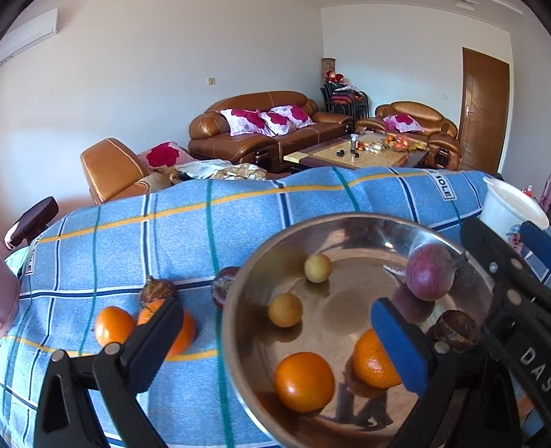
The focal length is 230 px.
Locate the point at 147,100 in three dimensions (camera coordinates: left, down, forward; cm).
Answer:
(131.1, -129.4, 180.2)

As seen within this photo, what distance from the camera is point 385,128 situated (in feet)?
8.892

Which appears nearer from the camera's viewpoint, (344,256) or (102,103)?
(344,256)

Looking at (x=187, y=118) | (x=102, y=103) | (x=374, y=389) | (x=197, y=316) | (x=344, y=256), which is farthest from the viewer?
(x=187, y=118)

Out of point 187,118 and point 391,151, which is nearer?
point 391,151

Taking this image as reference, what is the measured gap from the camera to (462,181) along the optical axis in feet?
0.864

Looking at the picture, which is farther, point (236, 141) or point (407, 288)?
point (236, 141)

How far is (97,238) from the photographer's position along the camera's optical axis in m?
0.214

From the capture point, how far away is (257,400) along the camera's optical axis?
0.093 m

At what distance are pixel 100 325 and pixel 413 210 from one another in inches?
13.94

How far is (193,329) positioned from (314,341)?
9.7 cm

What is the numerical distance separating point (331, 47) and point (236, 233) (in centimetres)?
469.0

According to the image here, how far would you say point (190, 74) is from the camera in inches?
79.89

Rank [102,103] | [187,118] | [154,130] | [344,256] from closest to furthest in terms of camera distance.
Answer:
1. [344,256]
2. [102,103]
3. [154,130]
4. [187,118]

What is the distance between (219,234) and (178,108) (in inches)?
98.48

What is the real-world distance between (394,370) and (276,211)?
0.176 metres

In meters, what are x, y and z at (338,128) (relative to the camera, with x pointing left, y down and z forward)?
(-0.867, -1.327, 2.840)

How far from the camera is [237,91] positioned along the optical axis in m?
2.556

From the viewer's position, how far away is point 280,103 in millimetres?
2770

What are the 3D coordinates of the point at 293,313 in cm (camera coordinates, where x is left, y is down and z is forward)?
(-1.4, 6.8, 16.3)

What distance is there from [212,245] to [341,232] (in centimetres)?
13.2

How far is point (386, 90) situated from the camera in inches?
121.51

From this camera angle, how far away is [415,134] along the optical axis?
2.510 meters
